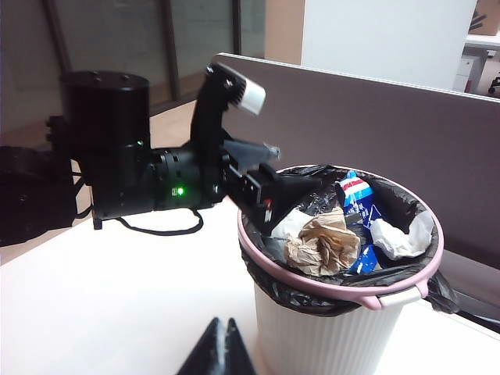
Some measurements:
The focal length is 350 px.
How far apart are the jaw tips and the trash can? A rough figure will do.
36 cm
